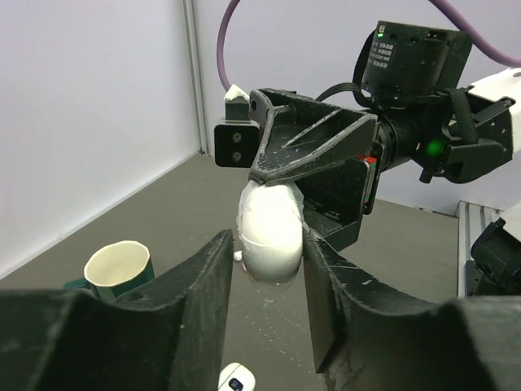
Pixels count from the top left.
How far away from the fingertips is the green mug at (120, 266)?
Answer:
38.4 cm
